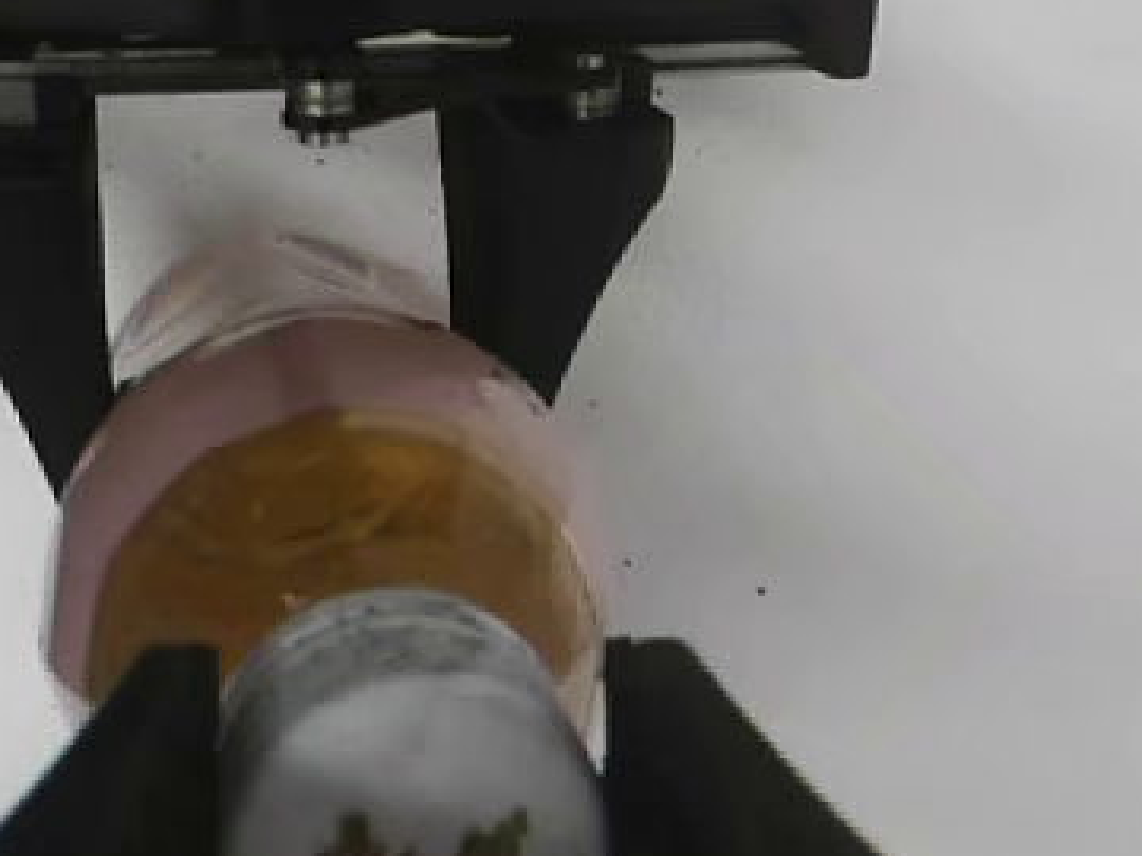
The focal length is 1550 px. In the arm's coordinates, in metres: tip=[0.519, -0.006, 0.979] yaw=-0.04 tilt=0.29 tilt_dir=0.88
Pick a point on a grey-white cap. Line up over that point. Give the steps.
Grey-white cap: at (413, 854)
Spot straight below the gripper: (418, 765)
Error right in the image ≈ -0.003 m
Error up in the image ≈ 0.000 m
Image right, in the arm's axes = (cos(yaw), sin(yaw)) = (cos(-0.04), sin(-0.04)) = (0.999, -0.040)
Image up, in the arm's axes = (-sin(yaw), cos(yaw)) = (0.040, 0.999)
Move = error right * image right + error up * image up = -0.003 * (0.999, -0.040) + 0.000 * (0.040, 0.999) = (-0.003, 0.000) m
New position = tip + move = (0.519, -0.006) + (-0.003, 0.000) = (0.516, -0.006) m
Length of the move = sqrt((-0.003)^2 + 0.000^2) = 0.003 m
Lined up before the move (within 0.02 m)? 0.003 < 0.02, so yes
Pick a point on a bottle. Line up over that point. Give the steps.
Bottle: at (328, 515)
Spot straight below the gripper: (418, 765)
Error right in the image ≈ -0.003 m
Error up in the image ≈ 0.014 m
Image right, in the arm's axes = (cos(yaw), sin(yaw)) = (cos(-0.04), sin(-0.04)) = (0.999, -0.040)
Image up, in the arm's axes = (-sin(yaw), cos(yaw)) = (0.040, 0.999)
Move = error right * image right + error up * image up = -0.003 * (0.999, -0.040) + 0.014 * (0.040, 0.999) = (-0.002, 0.014) m
New position = tip + move = (0.519, -0.006) + (-0.002, 0.014) = (0.517, 0.008) m
Length of the move = sqrt((-0.002)^2 + 0.014^2) = 0.014 m
Lined up before the move (within 0.02 m)? 0.014 < 0.02, so yes
